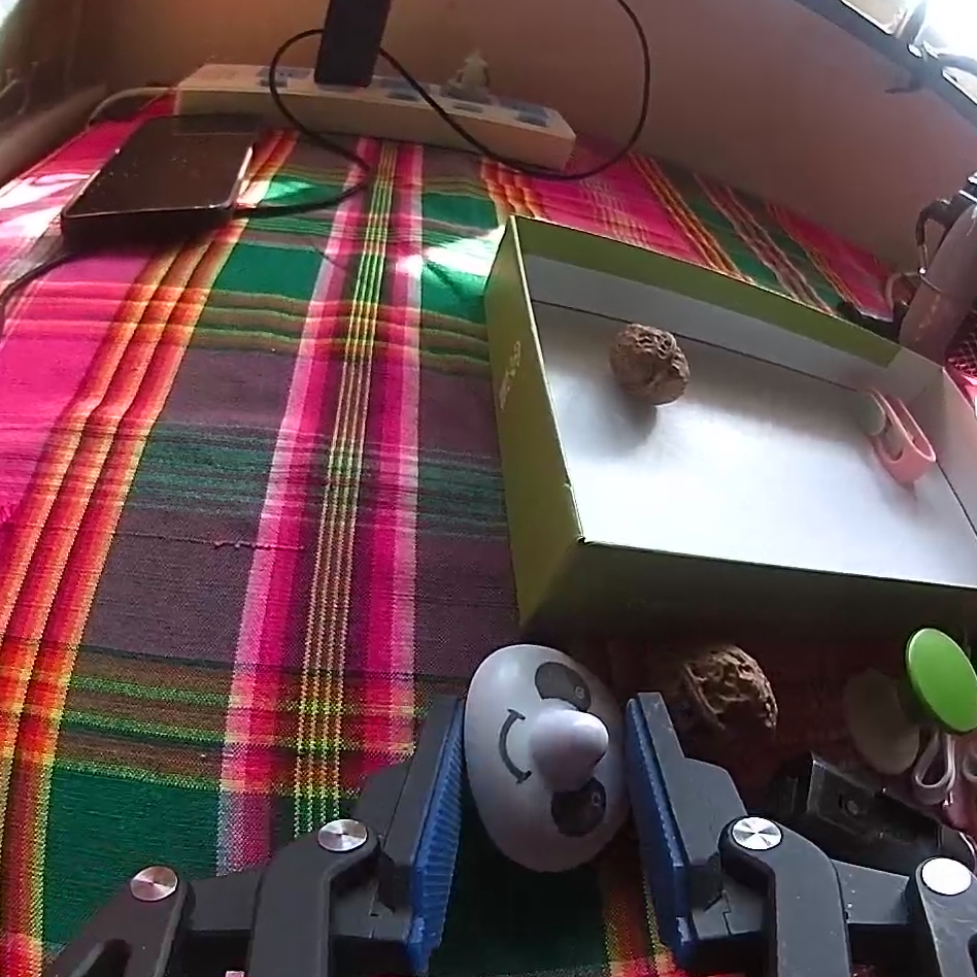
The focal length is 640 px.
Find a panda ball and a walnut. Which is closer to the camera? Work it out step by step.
Panda ball: pixel (541, 723), depth ≈ 10.9 cm
Walnut: pixel (649, 365), depth ≈ 20.0 cm
Comparison: 10.9 < 20.0
Closer: panda ball
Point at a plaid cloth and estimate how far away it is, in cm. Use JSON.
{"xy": [71, 612], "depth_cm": 11.2}
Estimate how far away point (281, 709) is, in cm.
11.9
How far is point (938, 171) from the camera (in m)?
0.461
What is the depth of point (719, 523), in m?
0.194
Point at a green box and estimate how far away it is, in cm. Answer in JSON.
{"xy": [741, 505], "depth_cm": 20.3}
